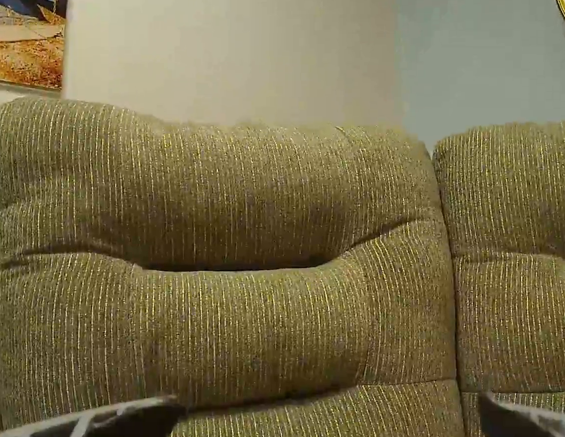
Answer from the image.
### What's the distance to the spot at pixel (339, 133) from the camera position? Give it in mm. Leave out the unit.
823

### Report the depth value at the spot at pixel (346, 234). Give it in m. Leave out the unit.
0.755

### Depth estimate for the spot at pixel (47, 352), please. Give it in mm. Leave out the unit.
564

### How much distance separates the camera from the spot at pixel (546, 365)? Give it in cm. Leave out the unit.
62.8

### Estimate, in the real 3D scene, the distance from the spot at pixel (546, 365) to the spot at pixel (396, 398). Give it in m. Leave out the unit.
0.225

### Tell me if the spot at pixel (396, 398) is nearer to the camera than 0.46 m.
no

